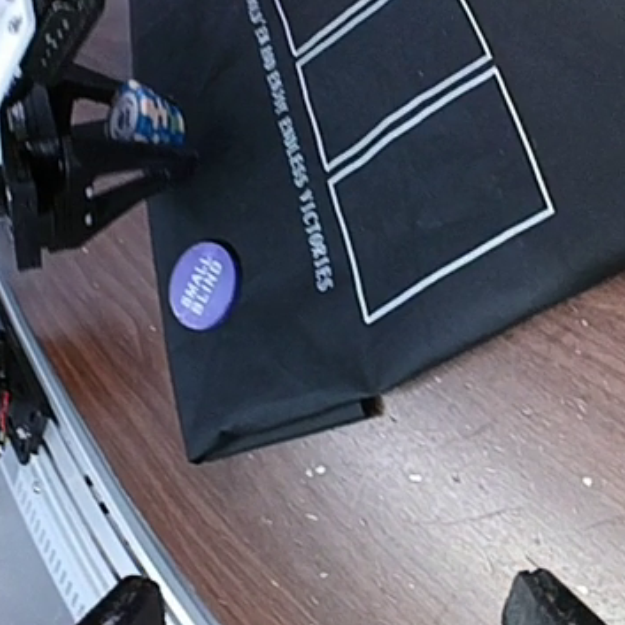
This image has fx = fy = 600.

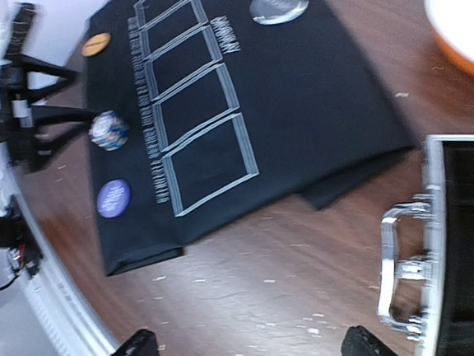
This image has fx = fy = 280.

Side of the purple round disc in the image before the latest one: left.
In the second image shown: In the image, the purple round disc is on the left.
